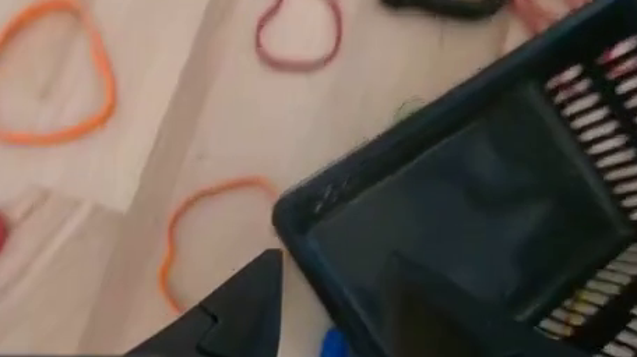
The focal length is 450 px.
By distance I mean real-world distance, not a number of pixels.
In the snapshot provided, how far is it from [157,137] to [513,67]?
0.140 m

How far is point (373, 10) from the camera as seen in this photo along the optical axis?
0.218m

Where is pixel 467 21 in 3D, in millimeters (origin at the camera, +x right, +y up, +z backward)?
(73, 77, -227)

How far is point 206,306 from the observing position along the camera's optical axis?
2.83 inches

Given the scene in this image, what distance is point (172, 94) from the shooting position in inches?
7.64

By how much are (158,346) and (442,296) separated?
0.048 m

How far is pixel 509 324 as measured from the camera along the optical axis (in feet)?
0.231

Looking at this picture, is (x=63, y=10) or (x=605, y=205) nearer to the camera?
(x=63, y=10)

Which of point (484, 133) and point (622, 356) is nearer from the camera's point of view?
point (622, 356)

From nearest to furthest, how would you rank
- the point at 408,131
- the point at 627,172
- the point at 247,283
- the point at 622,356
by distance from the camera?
the point at 247,283, the point at 408,131, the point at 622,356, the point at 627,172

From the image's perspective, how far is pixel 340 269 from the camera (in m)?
0.196

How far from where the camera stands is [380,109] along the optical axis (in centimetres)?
21.1

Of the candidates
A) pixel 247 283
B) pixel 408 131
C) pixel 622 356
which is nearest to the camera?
pixel 247 283

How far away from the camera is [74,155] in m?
0.183

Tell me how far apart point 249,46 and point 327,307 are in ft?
0.414

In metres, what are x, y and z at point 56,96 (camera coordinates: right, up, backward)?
(-0.110, 0.034, -0.185)

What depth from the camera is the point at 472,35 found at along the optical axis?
0.226 meters

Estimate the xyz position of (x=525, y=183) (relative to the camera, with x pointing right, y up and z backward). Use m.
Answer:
(0.097, -0.002, -0.216)

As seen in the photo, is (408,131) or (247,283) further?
(408,131)

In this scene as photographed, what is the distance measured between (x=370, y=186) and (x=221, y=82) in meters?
0.080

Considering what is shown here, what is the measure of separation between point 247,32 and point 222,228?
0.089 meters

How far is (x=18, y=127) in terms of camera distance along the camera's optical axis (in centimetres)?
18.0

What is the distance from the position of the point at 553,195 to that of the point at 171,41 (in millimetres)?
190
